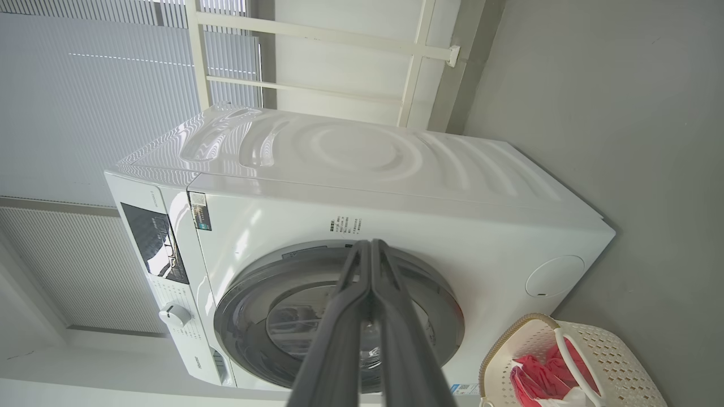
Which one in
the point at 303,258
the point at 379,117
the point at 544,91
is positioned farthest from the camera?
the point at 379,117

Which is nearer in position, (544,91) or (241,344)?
(241,344)

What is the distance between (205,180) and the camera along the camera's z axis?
416 mm

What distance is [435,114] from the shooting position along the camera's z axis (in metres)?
1.23

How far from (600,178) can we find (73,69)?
191.3cm

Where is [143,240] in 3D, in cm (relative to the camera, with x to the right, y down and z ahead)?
(-34.5, 2.2, 43.3)

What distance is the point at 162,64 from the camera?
3.794ft

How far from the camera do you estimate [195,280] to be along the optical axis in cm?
47.8

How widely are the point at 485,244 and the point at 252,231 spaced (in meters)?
0.37

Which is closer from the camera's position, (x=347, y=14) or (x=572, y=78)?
(x=572, y=78)

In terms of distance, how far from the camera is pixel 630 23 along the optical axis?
45.4 centimetres

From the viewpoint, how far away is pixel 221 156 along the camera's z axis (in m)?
0.49

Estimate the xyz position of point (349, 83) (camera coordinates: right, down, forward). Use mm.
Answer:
(-52, -634, 1223)

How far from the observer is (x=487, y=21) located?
0.93 meters

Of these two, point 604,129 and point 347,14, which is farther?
point 347,14

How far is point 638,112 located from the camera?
1.449 feet

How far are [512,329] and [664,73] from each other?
48.5cm

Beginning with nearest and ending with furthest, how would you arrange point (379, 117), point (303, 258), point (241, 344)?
point (303, 258) < point (241, 344) < point (379, 117)

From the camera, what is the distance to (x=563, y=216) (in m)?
0.48

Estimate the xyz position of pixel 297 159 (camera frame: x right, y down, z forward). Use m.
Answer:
(-0.120, -0.128, 0.526)

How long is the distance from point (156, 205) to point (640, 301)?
2.484 ft

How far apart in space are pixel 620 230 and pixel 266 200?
589 mm

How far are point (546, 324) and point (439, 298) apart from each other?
0.615 ft
